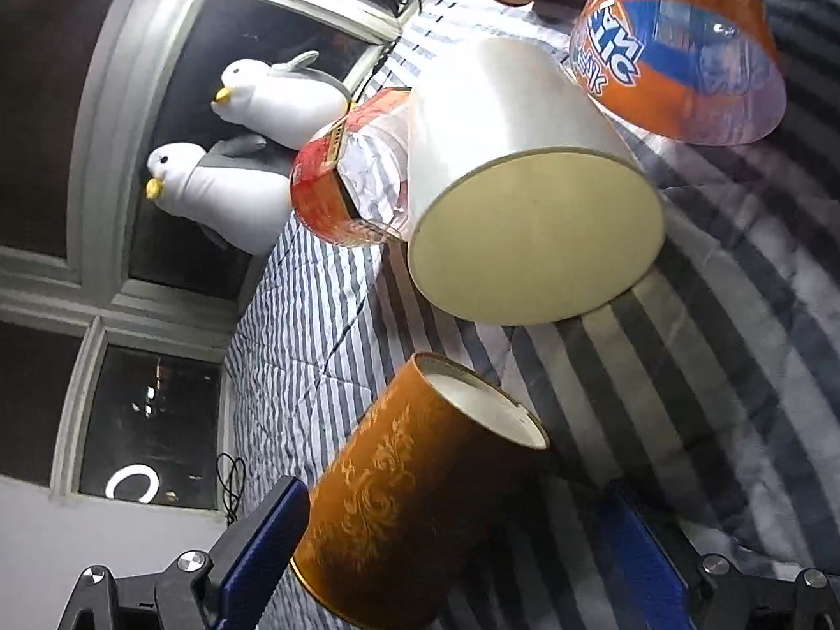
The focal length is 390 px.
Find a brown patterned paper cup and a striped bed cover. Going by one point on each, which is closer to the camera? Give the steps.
Brown patterned paper cup: at (416, 488), depth ≈ 10.9 cm
Striped bed cover: at (774, 385), depth ≈ 8.0 cm
Depths: 8.0 < 10.9
Closer: striped bed cover
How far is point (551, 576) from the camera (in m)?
0.12
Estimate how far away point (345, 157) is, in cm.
14.7
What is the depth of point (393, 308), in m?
0.24
